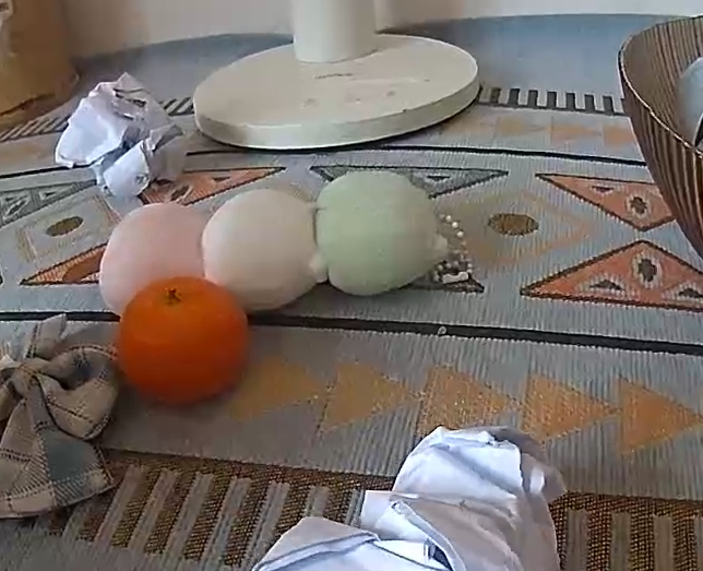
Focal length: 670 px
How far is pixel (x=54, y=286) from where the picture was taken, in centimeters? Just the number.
25.6
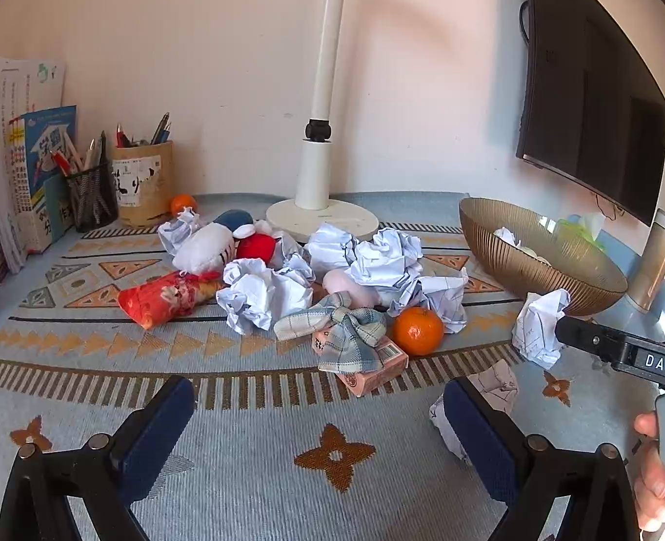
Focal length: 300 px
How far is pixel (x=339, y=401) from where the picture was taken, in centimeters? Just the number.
17.5
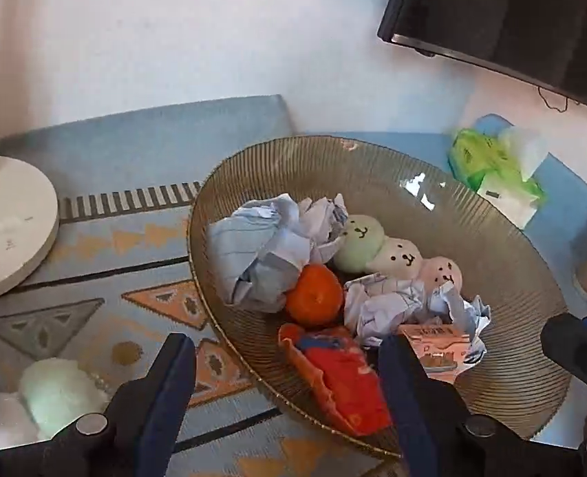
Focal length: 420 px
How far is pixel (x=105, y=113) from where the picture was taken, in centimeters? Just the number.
35.9
